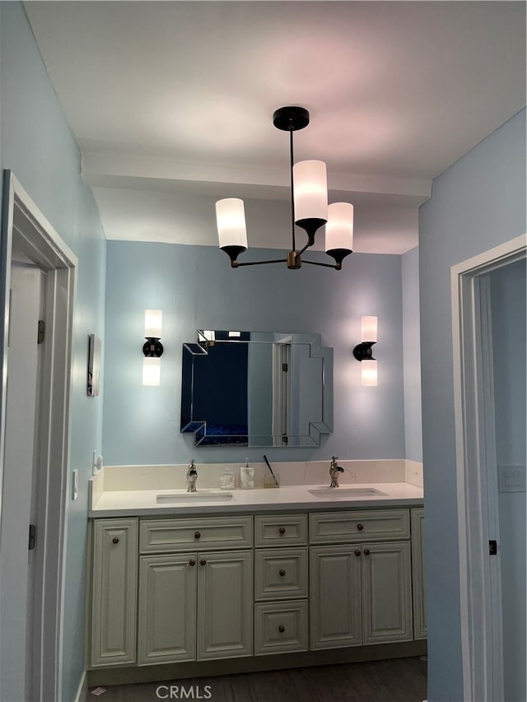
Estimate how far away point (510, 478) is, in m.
2.37
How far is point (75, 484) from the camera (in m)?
2.33
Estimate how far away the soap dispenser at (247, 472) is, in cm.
353.3
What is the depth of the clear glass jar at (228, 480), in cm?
353.9
